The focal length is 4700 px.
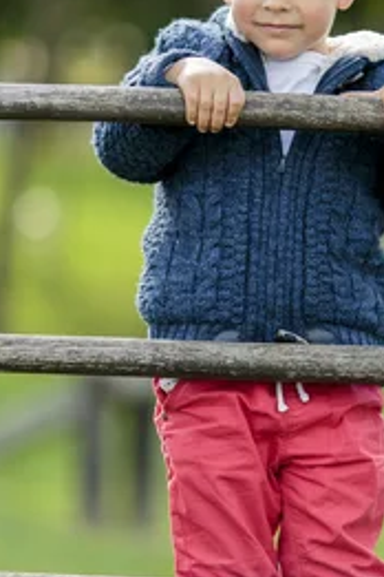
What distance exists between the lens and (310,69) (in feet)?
21.3

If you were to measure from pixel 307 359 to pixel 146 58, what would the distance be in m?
0.50

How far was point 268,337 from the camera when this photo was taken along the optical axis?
6425mm

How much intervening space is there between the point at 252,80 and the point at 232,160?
0.12 meters

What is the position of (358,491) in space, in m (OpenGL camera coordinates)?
(0.23, -0.28, -6.47)

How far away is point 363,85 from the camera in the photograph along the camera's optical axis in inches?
254

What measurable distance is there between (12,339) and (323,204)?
506mm

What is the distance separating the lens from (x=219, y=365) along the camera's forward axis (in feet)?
20.0

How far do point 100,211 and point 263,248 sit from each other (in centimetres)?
6492

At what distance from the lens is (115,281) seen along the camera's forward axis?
170 ft

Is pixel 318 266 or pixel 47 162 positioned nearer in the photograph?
pixel 318 266

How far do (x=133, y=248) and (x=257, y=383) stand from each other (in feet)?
176

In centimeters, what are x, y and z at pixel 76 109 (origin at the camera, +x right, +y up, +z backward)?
(-15, 23, -599)

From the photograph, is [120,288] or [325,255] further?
[120,288]

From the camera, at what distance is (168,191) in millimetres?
6489

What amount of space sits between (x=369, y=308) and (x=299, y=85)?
0.32 m

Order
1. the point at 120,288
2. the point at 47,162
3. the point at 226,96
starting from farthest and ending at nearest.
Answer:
the point at 47,162 > the point at 120,288 > the point at 226,96

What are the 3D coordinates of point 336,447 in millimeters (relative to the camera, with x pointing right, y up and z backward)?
(198, -218, -6447)

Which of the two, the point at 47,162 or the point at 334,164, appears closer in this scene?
the point at 334,164

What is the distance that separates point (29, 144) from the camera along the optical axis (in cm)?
4203

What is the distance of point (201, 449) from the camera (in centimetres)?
640

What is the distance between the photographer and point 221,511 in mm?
6403

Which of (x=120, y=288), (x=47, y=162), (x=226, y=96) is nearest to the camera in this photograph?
(x=226, y=96)
